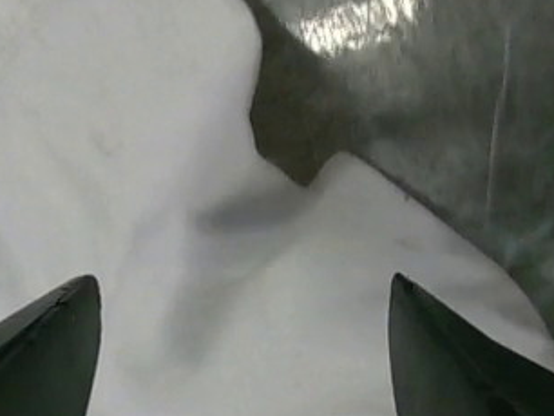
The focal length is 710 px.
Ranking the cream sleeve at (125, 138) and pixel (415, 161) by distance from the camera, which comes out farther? cream sleeve at (125, 138)
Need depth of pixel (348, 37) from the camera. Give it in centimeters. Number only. 15.7
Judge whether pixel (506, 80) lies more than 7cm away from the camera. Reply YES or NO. YES
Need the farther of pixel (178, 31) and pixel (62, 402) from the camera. pixel (178, 31)
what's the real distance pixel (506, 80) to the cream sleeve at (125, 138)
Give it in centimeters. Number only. 10.0
